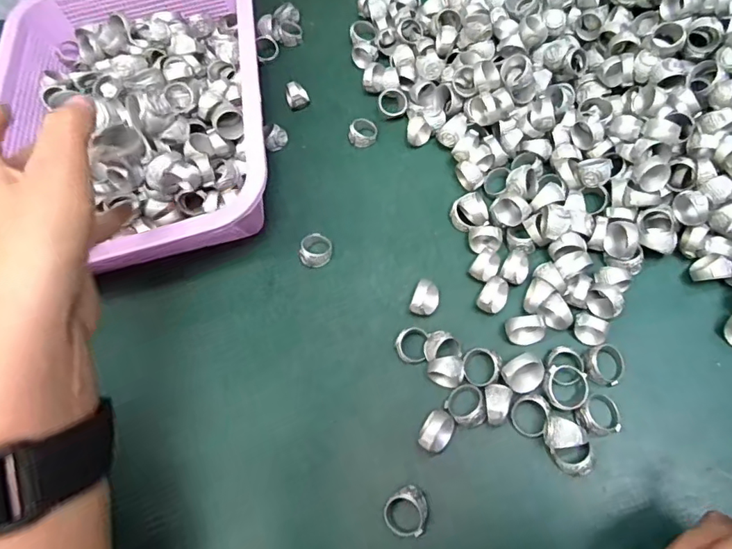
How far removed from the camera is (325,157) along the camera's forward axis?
44.9 centimetres

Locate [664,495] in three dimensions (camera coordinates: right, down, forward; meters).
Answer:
(0.182, 0.133, 0.301)

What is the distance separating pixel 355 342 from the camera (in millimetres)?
381

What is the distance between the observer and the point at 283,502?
35.7 centimetres

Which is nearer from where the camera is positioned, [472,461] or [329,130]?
[472,461]

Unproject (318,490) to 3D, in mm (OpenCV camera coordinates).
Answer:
(-28, 139, 357)

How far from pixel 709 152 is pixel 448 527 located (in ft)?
1.011

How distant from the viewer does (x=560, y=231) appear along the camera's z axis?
13.55 inches

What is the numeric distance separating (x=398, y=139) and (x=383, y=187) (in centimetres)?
4.9

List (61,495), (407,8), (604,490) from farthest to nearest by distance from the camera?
(407,8) → (604,490) → (61,495)

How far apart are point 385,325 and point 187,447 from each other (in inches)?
6.06

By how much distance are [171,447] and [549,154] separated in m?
0.346

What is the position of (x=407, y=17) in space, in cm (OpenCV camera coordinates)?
(4.0, -24.8, 46.4)

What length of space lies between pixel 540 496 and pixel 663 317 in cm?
14.6

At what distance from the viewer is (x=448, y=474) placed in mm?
334

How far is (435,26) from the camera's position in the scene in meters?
0.445

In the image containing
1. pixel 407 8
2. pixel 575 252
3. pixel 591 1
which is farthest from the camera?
pixel 407 8

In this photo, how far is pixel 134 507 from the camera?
36.3cm

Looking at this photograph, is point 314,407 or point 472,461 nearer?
point 472,461

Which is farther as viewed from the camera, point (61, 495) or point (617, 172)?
point (617, 172)

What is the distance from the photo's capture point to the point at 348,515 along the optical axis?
0.348 m

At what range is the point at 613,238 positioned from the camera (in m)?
0.352

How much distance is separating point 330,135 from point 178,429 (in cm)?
25.9
